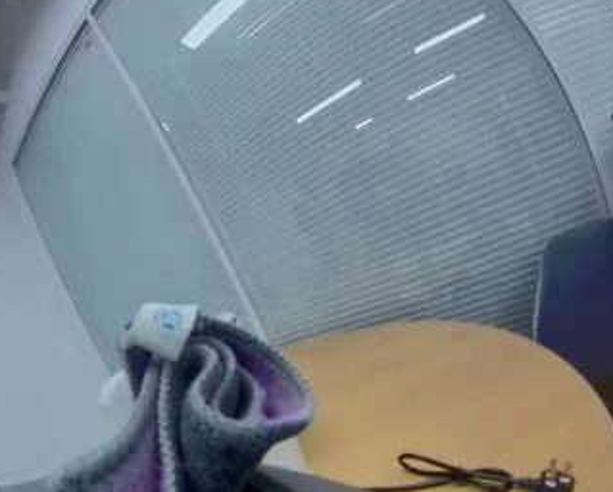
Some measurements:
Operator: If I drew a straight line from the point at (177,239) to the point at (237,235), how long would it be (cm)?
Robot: 25.4cm.
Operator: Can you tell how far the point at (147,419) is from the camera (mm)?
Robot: 57mm.
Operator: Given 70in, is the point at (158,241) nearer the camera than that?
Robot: Yes.
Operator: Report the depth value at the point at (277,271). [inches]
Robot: 37.2in.
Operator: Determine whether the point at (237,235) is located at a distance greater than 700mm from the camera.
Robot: Yes.
